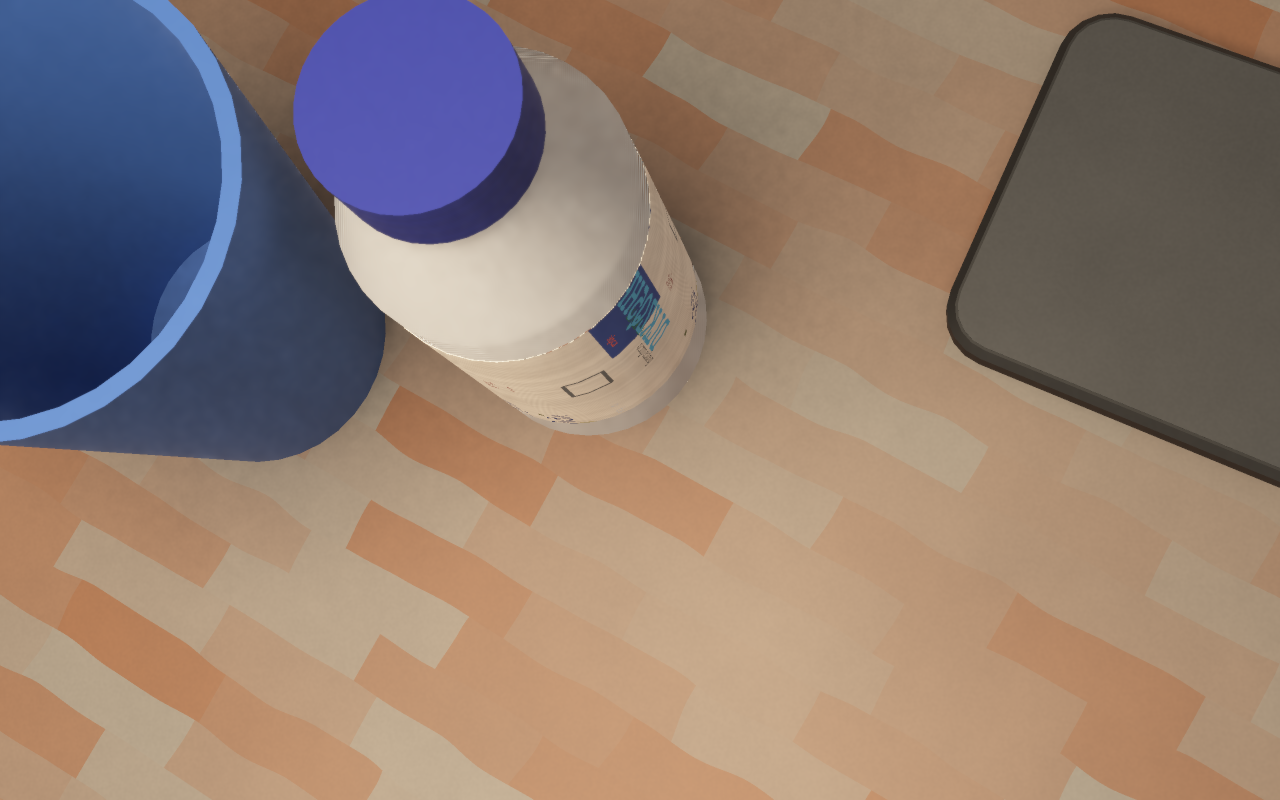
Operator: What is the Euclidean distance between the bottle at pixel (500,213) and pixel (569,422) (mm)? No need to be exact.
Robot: 96
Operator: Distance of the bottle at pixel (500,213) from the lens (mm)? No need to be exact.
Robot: 203
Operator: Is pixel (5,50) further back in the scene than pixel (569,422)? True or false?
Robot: False.
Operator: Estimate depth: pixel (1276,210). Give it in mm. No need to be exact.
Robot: 288
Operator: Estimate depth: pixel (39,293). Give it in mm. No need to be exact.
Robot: 290
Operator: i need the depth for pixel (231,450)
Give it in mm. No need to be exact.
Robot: 288
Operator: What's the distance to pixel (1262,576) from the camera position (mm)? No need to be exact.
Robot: 284
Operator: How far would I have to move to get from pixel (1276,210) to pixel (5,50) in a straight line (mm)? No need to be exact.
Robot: 225
